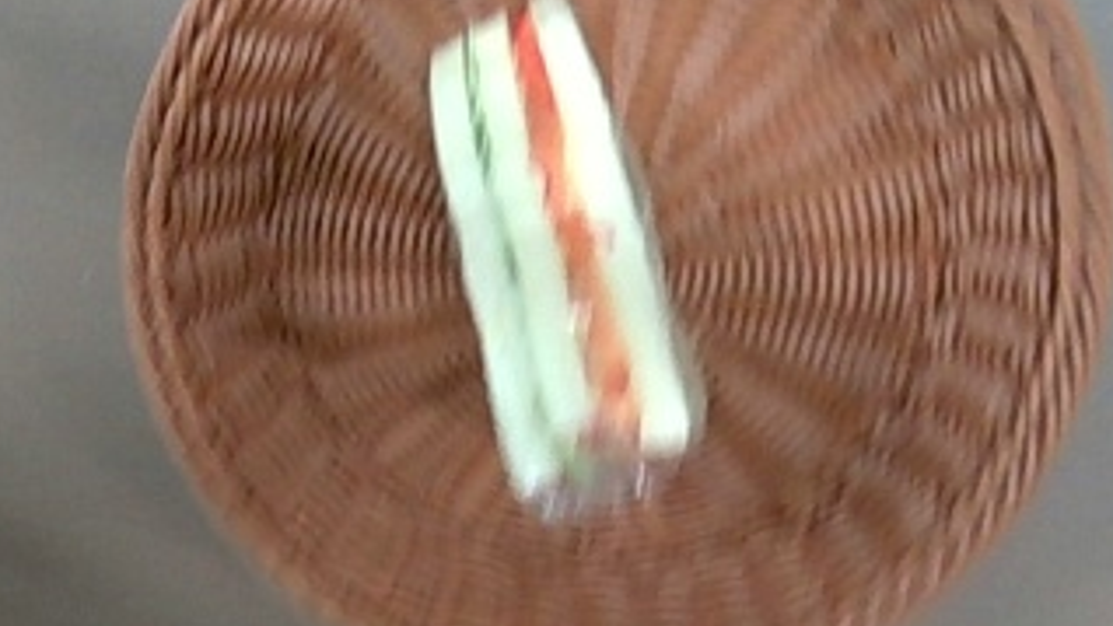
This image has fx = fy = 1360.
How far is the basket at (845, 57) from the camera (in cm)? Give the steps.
Real size ≈ 29.0 cm
Opposite edges: (127, 227), (1111, 227)
Size in pixels = 1111 - 127 = 984 px
Depth = focal length * real size / size in pixels = 1360 * 29.0 / 984 = 40.1 cm
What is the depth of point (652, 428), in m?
0.35
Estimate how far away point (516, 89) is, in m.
0.39
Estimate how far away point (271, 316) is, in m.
0.47
